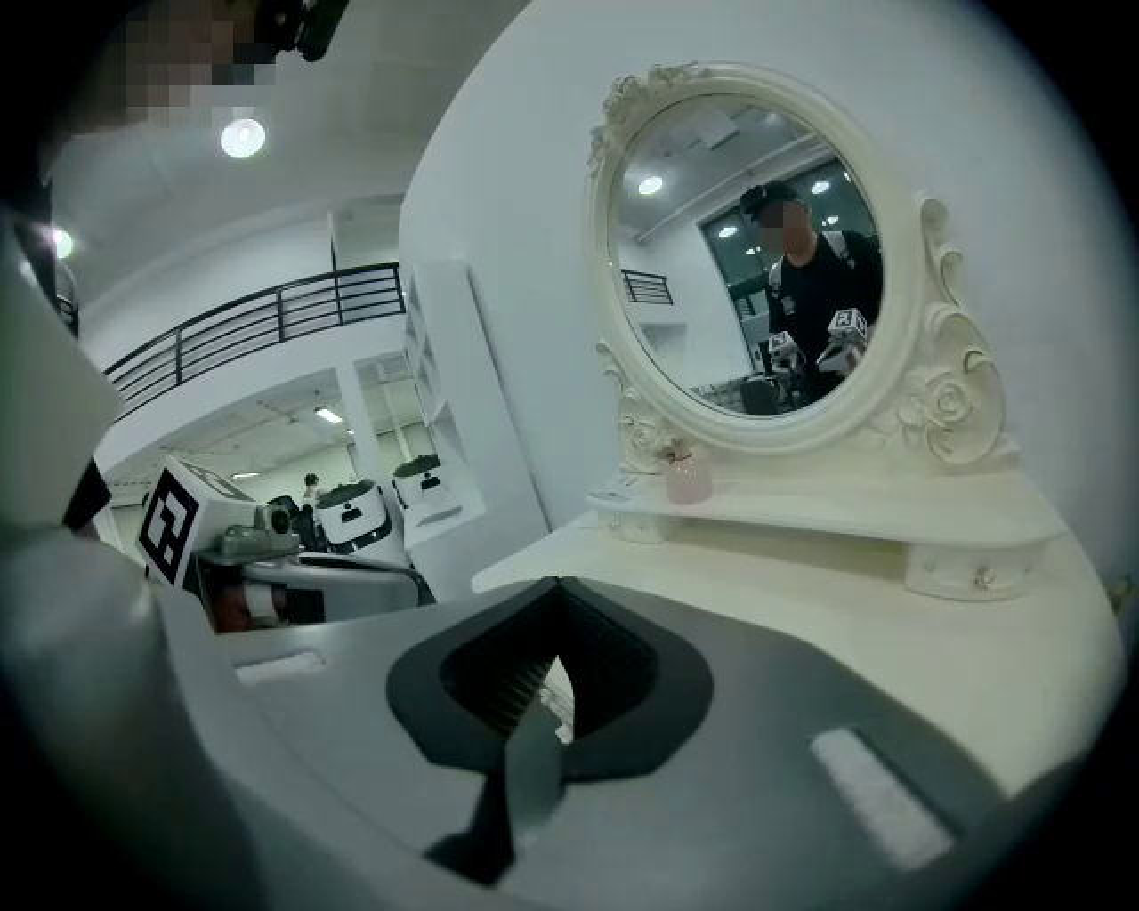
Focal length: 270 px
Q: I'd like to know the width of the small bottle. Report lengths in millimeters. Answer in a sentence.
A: Measured across, the small bottle comes to 76 mm.
